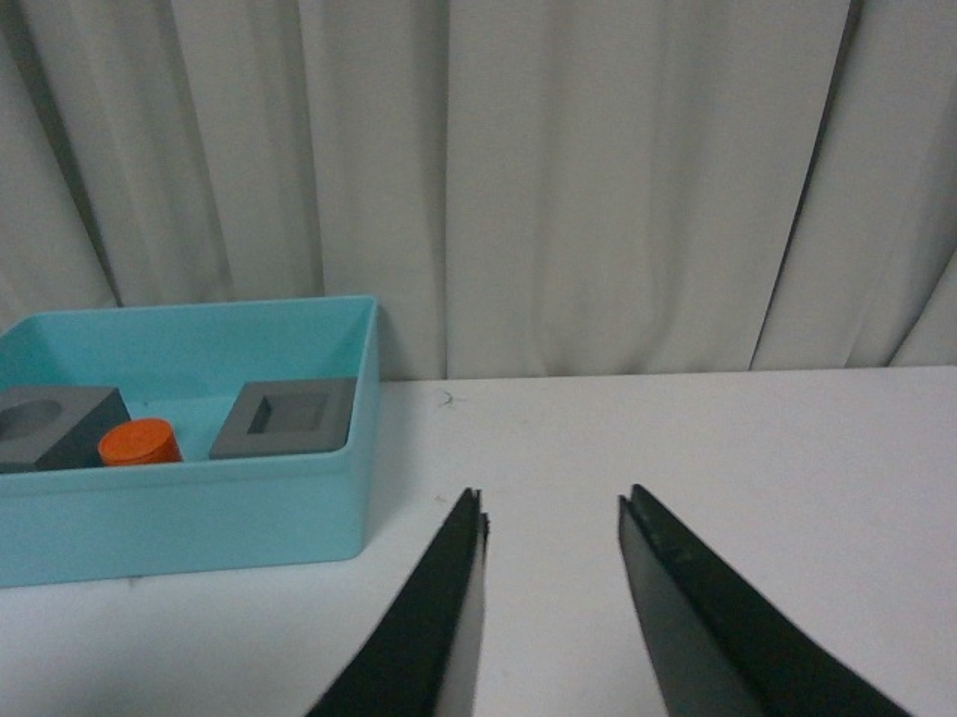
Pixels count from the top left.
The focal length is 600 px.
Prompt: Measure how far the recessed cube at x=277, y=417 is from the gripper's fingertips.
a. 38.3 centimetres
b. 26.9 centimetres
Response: a. 38.3 centimetres

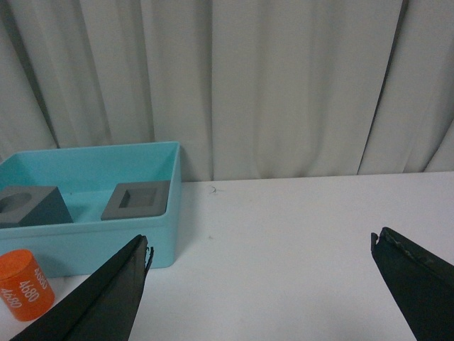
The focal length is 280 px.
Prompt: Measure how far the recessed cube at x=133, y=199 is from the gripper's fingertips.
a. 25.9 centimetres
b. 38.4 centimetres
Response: b. 38.4 centimetres

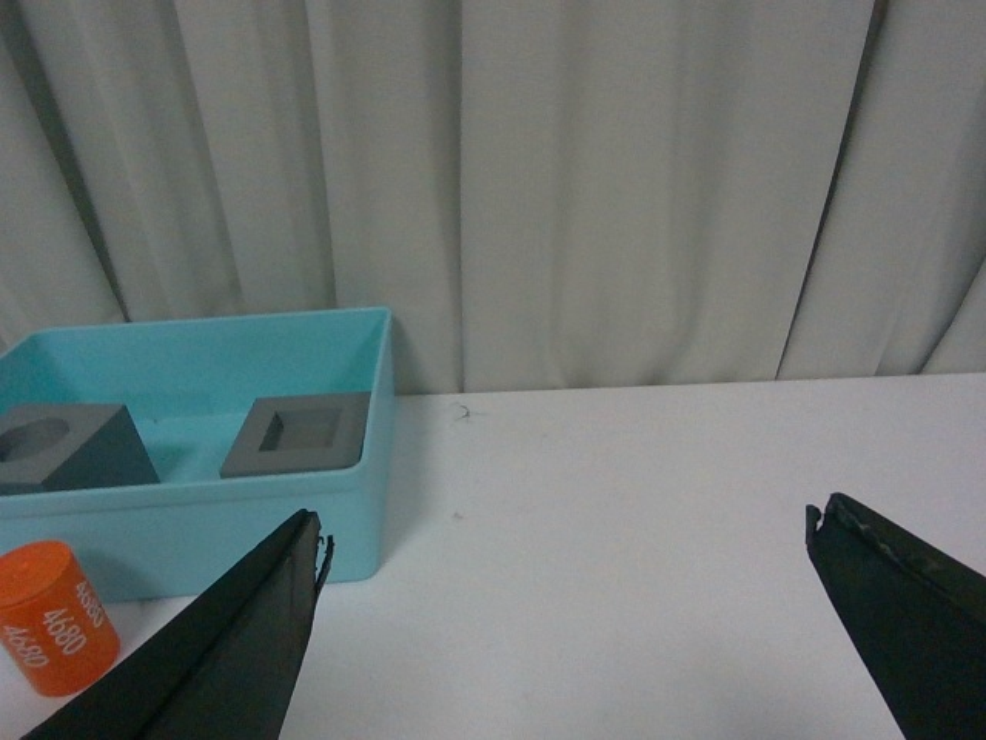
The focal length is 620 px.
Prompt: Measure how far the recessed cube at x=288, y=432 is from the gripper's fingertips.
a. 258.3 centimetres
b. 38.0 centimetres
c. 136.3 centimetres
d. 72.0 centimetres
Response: b. 38.0 centimetres

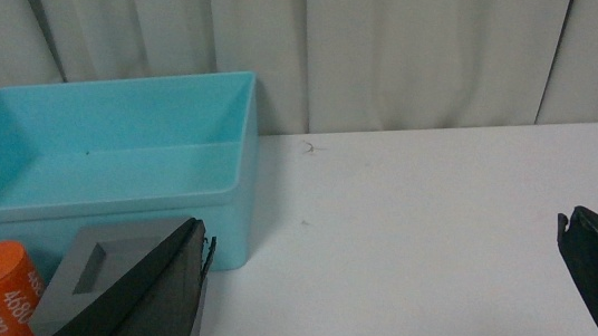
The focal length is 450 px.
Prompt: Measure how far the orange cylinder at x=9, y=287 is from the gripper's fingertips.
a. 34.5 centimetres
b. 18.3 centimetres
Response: a. 34.5 centimetres

